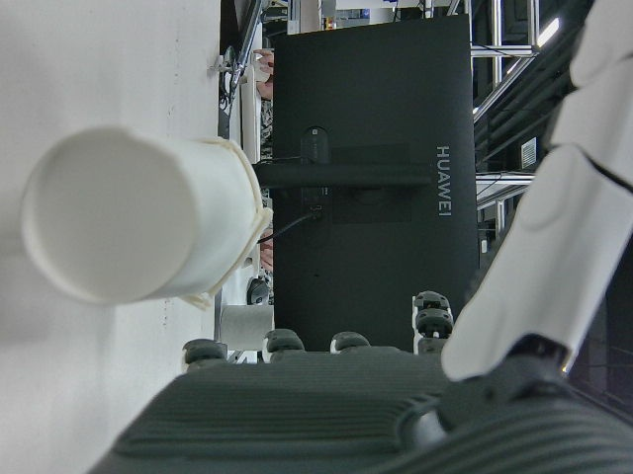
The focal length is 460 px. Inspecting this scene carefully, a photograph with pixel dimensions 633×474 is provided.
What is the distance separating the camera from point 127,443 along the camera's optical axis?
0.255 feet

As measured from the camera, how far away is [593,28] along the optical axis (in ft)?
0.307

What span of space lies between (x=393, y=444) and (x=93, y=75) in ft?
0.820

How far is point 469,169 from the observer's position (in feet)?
2.123

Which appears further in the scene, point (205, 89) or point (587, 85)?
point (205, 89)

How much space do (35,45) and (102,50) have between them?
6.0 cm

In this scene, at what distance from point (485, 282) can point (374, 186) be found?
56.2 cm

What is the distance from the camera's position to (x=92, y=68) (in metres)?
0.246

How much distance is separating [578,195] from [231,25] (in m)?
0.611

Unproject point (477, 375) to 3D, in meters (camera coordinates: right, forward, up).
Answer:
(0.027, 0.077, -0.023)

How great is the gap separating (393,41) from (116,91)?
0.523 m

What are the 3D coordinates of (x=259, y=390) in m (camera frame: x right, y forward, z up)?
(-0.011, 0.088, -0.029)

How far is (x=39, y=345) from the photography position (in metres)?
0.202

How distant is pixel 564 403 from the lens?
0.069 meters

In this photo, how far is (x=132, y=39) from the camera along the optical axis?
29.3cm

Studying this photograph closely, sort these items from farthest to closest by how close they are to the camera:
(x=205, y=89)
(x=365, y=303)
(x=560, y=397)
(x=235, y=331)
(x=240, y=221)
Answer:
(x=235, y=331) → (x=365, y=303) → (x=205, y=89) → (x=240, y=221) → (x=560, y=397)

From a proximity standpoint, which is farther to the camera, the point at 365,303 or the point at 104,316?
the point at 365,303

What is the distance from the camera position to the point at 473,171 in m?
0.646

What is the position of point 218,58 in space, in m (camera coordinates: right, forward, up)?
(-0.106, 0.489, 0.194)

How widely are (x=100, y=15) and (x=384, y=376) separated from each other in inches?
10.19

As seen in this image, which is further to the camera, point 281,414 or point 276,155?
point 276,155

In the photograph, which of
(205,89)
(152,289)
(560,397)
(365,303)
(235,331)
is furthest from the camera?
(235,331)

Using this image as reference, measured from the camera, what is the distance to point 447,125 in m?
0.658
